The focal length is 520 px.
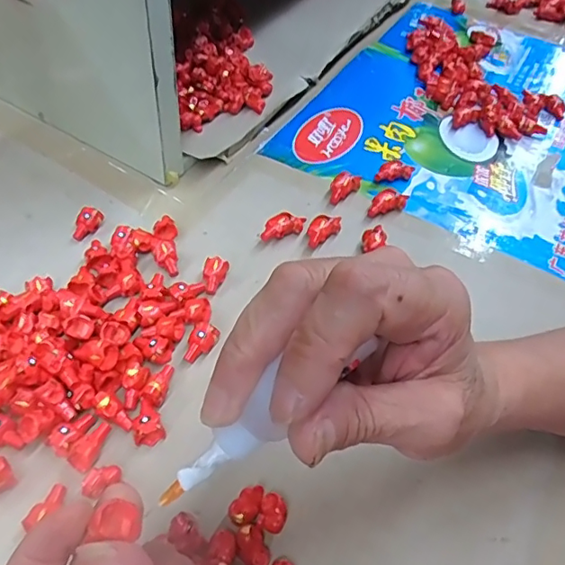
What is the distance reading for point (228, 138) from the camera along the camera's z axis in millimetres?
458

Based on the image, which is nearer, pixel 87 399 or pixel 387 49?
pixel 87 399

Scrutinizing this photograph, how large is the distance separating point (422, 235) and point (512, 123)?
186 mm

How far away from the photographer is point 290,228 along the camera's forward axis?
397 millimetres

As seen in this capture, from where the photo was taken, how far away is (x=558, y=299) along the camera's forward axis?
392mm

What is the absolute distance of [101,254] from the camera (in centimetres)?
37.1

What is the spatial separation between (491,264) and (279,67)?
0.289 meters

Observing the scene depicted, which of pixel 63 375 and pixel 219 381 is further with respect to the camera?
pixel 63 375

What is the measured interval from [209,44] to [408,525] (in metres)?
0.424

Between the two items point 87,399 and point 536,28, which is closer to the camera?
point 87,399

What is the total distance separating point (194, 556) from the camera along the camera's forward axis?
0.815 ft

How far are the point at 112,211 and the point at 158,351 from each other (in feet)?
0.482

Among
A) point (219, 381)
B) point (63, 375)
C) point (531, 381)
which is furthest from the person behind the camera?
point (63, 375)

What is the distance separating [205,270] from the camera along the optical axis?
36.2cm

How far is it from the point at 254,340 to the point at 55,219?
301 millimetres

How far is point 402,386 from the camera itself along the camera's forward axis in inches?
6.97

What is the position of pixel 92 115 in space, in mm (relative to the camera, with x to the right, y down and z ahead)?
(-159, -139, 438)

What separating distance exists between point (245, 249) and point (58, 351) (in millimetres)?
150

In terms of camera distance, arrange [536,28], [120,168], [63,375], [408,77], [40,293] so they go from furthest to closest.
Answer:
1. [536,28]
2. [408,77]
3. [120,168]
4. [40,293]
5. [63,375]

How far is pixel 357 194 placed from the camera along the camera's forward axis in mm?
442

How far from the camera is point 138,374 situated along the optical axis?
12.06 inches

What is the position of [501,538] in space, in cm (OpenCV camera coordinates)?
(11.6, 13.6, 27.8)

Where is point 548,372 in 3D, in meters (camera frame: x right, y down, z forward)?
(0.126, 0.042, 0.248)
